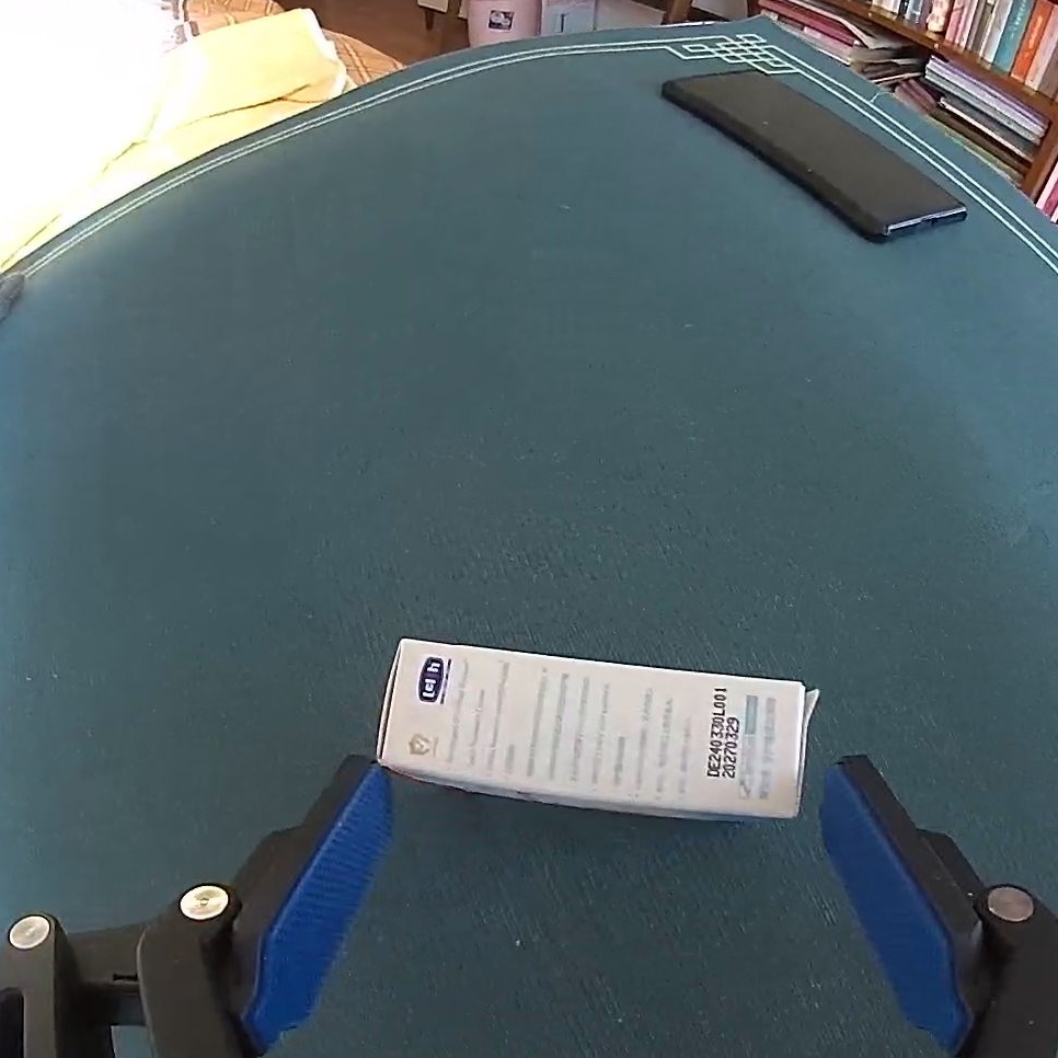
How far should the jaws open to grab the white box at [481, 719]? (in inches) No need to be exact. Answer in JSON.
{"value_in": 1}
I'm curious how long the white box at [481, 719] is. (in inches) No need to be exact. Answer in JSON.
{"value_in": 3}
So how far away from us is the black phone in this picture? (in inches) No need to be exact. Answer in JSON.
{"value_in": 10}
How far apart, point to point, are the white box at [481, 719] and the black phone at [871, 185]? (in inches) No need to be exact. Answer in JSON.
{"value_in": 11}
